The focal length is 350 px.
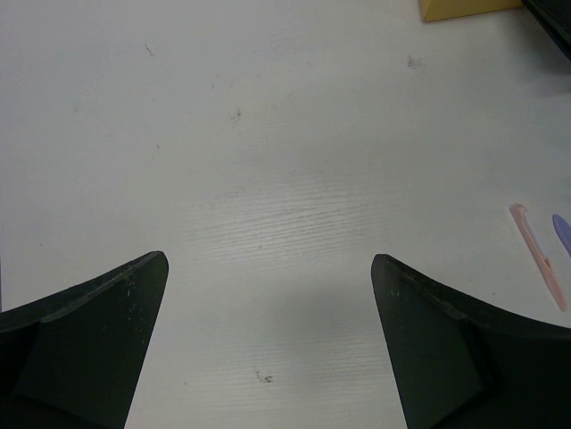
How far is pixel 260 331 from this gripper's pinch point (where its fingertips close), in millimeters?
218

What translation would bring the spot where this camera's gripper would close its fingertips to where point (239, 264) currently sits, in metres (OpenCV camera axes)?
(-0.037, 0.029, 0.207)

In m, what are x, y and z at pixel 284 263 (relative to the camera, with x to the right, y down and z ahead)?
(0.002, 0.043, 0.352)

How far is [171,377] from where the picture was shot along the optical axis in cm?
35.0

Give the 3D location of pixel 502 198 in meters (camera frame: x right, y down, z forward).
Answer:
(0.216, -0.021, 0.337)

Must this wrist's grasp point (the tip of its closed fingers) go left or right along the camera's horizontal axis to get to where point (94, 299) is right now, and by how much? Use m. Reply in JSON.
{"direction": "left", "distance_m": 0.045}

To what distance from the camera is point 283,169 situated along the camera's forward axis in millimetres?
363

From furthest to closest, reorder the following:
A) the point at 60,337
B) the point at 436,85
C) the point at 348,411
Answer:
the point at 436,85 → the point at 348,411 → the point at 60,337

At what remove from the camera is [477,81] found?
35.2cm

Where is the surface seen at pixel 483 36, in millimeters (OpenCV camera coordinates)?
(209, -190, 357)

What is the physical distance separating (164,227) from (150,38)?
21.9cm

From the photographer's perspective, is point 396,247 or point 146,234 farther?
point 146,234

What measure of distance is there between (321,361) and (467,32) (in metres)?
0.368

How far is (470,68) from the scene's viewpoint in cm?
35.5

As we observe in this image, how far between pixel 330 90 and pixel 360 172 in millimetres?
94

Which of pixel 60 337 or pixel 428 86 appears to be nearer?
pixel 60 337

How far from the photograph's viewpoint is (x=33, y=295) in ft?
1.232

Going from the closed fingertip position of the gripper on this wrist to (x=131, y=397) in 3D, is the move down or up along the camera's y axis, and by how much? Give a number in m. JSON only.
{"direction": "down", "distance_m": 0.043}

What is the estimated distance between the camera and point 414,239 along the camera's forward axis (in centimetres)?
34.1

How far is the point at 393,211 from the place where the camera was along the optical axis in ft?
1.137

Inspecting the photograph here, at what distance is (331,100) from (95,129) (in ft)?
0.872

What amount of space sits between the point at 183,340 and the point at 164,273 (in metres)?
0.234

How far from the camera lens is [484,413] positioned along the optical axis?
0.233 ft

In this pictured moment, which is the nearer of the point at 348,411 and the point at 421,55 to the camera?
the point at 348,411

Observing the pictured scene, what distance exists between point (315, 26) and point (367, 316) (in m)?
0.311

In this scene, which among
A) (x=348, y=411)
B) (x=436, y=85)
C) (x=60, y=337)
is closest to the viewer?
(x=60, y=337)

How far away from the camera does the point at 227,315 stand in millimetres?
352
